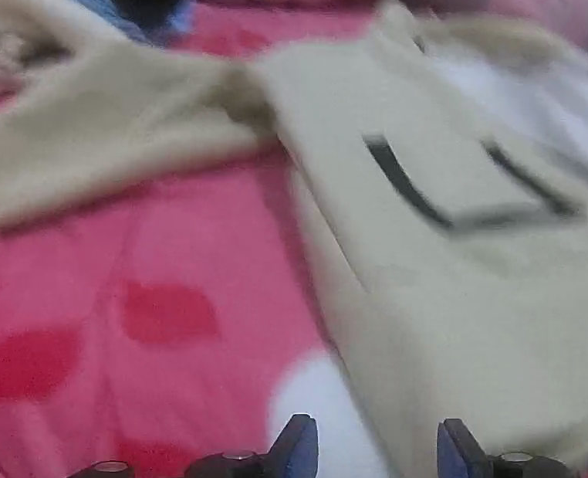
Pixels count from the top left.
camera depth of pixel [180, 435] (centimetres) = 20.9
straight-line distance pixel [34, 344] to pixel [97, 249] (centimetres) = 7.2
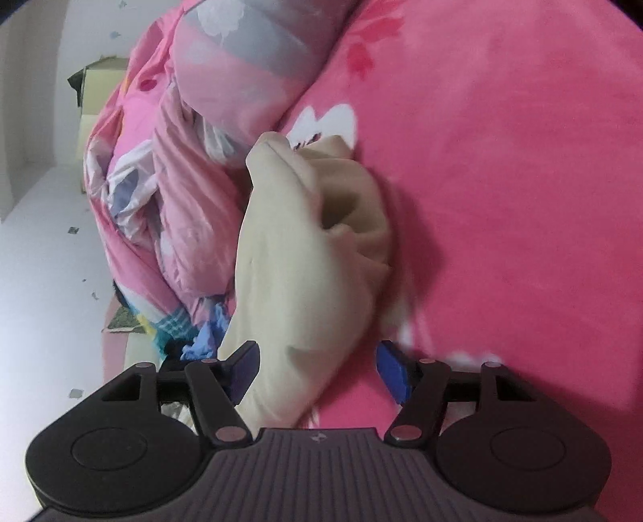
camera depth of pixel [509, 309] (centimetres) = 9.3
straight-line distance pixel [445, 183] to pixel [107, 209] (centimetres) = 81.7
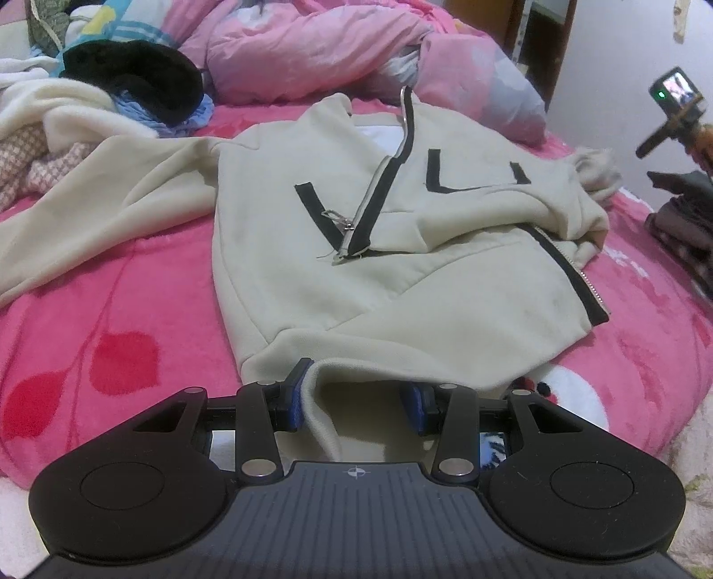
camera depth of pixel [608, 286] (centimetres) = 27.4
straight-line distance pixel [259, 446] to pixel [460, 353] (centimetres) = 11.8
